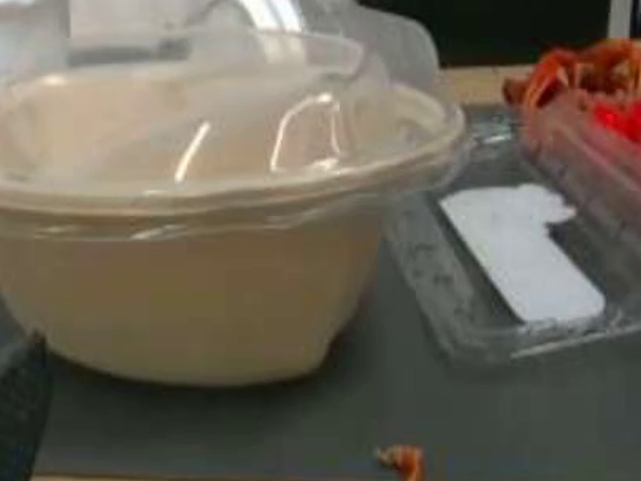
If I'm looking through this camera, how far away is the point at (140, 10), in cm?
~82.3 cm
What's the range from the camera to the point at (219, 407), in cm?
~25.0 cm
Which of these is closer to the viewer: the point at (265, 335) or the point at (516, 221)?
The point at (265, 335)
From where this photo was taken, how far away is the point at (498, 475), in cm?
~21.6 cm
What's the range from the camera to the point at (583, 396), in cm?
~24.6 cm
